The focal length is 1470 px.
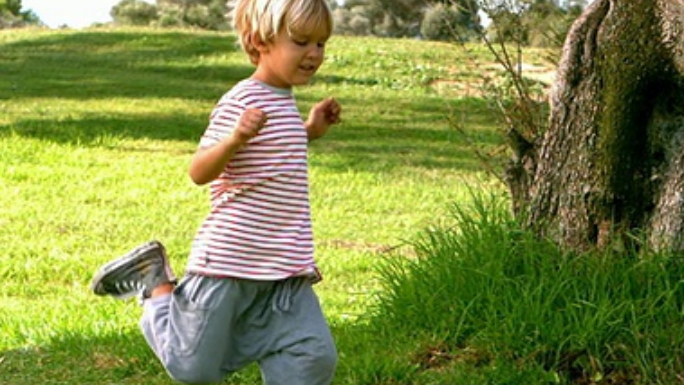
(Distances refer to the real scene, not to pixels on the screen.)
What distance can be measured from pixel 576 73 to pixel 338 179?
27.7 feet

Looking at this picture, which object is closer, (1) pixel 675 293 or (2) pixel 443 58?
(1) pixel 675 293

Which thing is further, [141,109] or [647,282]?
[141,109]

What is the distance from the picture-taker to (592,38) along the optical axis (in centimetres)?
718

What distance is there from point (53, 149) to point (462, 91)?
7.10 m

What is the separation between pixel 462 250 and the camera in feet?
24.4

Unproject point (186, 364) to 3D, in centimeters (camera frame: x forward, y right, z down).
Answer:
(529, -56, 61)

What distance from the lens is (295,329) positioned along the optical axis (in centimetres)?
518

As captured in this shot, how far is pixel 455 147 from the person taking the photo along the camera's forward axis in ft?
59.4

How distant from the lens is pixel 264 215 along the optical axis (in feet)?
17.0

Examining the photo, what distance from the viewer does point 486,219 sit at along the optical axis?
754cm

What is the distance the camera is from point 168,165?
16145mm

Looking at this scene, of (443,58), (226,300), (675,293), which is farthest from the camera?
(443,58)

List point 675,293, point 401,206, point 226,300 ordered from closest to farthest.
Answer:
point 226,300, point 675,293, point 401,206

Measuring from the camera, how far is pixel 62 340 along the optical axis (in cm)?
846

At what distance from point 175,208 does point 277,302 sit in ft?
29.1

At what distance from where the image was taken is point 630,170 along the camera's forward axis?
23.3 feet

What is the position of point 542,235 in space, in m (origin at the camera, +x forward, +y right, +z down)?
(7.29, 1.00, 0.22)

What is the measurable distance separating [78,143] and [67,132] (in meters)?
0.53

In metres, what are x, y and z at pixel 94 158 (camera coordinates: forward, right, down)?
(16.41, -2.73, -0.38)

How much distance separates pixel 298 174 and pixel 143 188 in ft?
32.5

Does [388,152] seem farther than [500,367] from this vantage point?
Yes

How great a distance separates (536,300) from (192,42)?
18.6 metres
